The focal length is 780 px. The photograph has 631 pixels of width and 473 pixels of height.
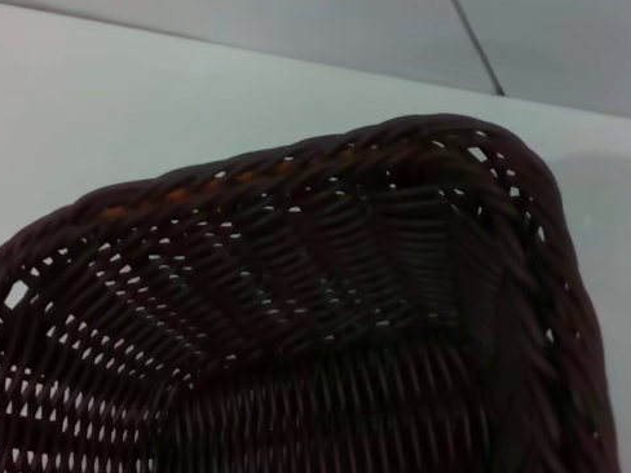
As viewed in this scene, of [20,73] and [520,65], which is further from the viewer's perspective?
[20,73]

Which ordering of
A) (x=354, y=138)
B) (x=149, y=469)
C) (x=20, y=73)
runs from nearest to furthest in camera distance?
(x=354, y=138) → (x=149, y=469) → (x=20, y=73)

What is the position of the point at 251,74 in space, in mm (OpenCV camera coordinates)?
(-33, -84, 407)

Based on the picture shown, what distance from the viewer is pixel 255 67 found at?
408mm

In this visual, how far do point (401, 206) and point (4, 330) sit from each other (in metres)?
0.16

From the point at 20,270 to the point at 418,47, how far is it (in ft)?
0.58

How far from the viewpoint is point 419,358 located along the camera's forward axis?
0.31 meters

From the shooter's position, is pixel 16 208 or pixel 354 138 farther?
pixel 16 208

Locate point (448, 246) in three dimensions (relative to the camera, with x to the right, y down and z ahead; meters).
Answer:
(0.044, 0.003, 0.261)

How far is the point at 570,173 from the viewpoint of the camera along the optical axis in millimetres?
308

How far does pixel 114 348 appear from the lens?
0.33 meters

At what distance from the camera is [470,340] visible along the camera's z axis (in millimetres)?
296

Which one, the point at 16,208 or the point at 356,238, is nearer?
the point at 356,238

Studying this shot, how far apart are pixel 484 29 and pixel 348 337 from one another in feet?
0.43

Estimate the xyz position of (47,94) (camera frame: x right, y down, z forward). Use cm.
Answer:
(-16.3, -8.6, 48.4)

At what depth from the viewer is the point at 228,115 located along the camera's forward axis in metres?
0.40

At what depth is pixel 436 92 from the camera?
13.70 inches

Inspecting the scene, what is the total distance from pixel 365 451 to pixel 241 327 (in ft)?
0.24

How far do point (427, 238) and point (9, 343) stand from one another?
6.30 inches

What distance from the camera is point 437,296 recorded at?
0.957 feet

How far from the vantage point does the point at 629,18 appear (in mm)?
241

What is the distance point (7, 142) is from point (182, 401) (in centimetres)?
22.7

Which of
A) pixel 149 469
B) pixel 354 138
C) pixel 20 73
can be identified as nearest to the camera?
pixel 354 138
